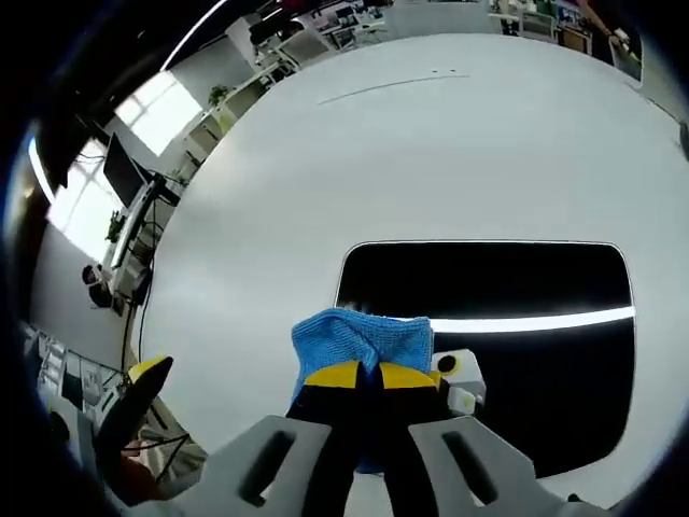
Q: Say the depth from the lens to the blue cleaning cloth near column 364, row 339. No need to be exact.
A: 0.11 meters from the camera.
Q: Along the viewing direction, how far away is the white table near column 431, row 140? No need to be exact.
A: The camera is 0.21 meters from the white table near column 431, row 140.
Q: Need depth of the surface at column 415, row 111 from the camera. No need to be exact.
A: That's 0.24 meters.
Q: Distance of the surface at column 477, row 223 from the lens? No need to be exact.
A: It's roughly 0.15 meters from the lens.
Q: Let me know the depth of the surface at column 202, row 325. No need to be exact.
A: Estimated at 0.22 meters.
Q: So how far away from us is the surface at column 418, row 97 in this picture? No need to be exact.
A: Looks like 0.26 meters.
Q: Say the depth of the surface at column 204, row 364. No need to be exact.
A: Estimated at 0.20 meters.
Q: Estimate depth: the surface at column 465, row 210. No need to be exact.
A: It's about 0.16 meters away.
